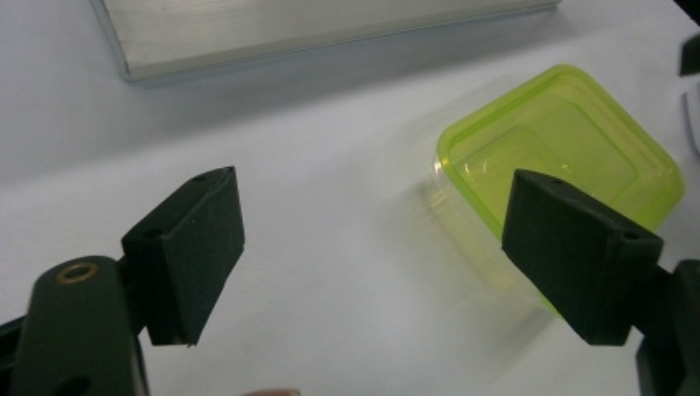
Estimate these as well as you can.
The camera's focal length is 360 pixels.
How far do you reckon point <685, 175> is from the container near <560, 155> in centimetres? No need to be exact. 19 centimetres
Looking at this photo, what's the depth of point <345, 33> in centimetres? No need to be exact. 25 centimetres
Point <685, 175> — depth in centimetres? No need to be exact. 31 centimetres
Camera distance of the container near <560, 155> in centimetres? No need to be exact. 21 centimetres
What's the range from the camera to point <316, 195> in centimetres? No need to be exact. 21 centimetres
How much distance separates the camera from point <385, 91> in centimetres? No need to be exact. 26 centimetres
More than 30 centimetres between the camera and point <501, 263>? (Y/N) N
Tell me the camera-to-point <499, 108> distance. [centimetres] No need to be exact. 21 centimetres
